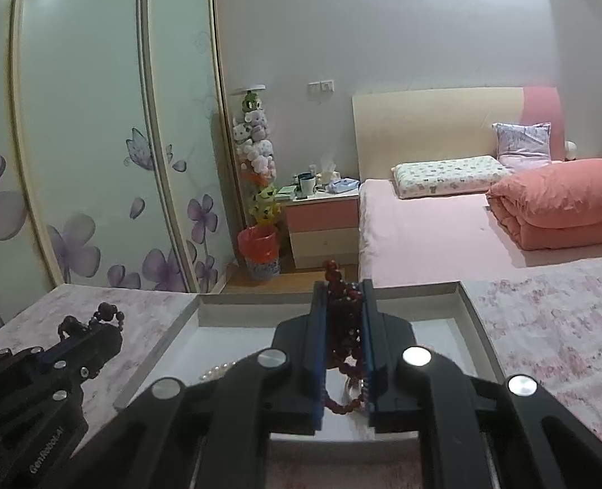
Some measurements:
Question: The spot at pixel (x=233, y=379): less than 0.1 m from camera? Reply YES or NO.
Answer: YES

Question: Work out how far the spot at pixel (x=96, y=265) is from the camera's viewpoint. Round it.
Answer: 1.1 m

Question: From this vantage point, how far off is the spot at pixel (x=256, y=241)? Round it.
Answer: 2.1 m

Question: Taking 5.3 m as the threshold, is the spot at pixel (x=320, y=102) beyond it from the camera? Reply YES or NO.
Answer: NO

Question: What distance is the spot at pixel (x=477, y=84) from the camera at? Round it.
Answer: 1.9 m

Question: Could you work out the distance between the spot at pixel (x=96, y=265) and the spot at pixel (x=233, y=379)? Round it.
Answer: 1.3 m

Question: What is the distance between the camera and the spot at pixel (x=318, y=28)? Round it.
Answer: 2.0 m

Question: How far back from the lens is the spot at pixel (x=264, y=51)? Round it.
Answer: 2.1 m

